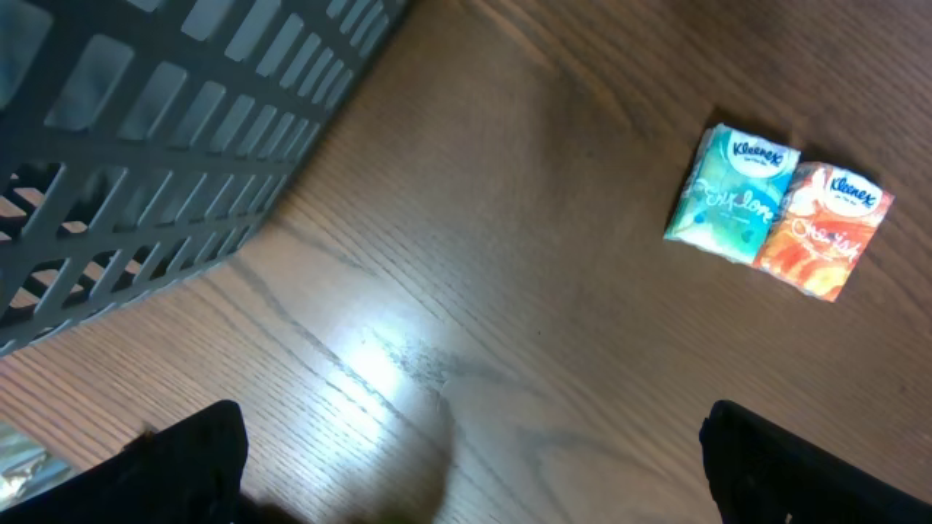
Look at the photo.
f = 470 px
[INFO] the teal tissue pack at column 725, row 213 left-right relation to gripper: right
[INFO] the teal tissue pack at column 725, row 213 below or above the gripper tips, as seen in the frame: above
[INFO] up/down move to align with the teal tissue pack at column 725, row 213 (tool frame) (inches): down 1.0
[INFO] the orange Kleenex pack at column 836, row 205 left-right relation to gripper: right
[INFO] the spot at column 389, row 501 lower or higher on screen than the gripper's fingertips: lower
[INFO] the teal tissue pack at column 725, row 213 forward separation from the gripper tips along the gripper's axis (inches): 7.8
